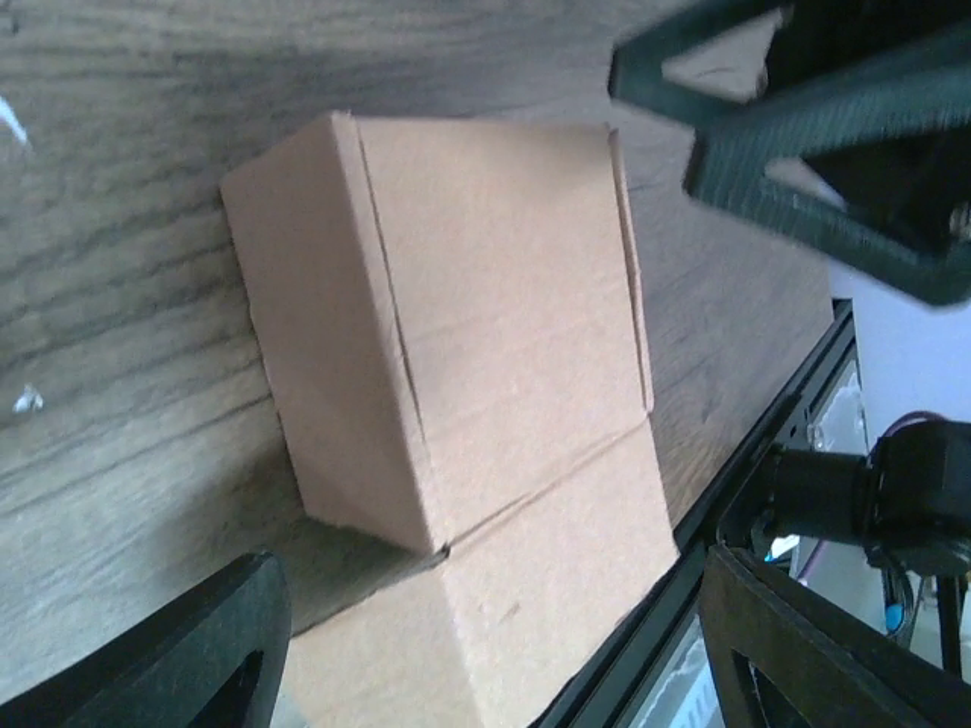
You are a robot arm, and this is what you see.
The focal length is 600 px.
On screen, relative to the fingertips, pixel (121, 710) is lower.
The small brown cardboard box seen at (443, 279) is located 7.3 centimeters from the end effector's fingertips.
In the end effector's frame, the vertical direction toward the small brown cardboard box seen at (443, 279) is up.
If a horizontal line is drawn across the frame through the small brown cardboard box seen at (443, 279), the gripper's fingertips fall below it.
